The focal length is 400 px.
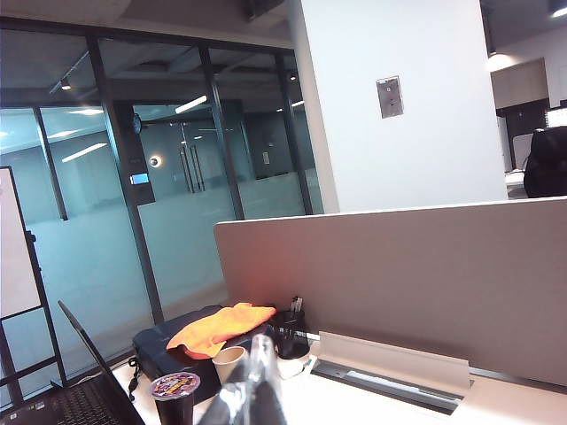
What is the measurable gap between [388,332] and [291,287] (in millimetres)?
287

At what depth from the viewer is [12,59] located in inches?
111.11

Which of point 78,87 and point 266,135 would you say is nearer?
point 78,87

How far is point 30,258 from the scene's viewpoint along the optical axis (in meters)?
2.38

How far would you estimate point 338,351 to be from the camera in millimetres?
954

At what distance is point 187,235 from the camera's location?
146.62 inches

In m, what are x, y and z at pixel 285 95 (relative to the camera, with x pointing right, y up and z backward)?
(-0.032, 1.279, -4.439)

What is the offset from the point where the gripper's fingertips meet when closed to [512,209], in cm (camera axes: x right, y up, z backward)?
(37.9, 4.0, -57.4)

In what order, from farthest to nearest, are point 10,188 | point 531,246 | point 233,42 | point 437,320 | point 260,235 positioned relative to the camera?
point 233,42
point 10,188
point 260,235
point 437,320
point 531,246

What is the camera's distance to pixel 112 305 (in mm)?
3267

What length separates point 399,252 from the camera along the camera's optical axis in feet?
2.72

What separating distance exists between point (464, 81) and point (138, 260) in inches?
109.88

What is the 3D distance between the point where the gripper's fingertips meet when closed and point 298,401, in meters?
0.83

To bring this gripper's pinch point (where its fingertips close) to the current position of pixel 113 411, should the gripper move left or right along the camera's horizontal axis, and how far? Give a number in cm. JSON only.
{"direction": "left", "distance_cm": 40.1}

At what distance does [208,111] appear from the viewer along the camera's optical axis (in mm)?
3949

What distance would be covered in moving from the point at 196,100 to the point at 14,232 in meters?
2.06

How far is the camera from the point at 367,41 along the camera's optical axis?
2263 mm

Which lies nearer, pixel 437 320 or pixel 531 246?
pixel 531 246

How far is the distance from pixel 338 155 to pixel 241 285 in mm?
1307

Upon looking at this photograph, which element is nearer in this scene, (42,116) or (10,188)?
(10,188)

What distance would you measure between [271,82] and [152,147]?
152.4 centimetres

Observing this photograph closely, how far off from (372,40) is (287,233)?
1657 mm

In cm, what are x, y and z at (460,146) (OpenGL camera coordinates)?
(100.8, 38.0, -237.6)

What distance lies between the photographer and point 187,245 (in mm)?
3717

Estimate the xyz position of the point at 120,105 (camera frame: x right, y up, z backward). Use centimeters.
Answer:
(-141.4, 88.5, -339.6)

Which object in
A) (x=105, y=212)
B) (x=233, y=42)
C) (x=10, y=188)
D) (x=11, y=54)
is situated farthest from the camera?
(x=233, y=42)

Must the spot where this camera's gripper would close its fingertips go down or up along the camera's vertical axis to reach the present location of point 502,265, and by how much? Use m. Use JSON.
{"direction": "down", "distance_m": 0.056}
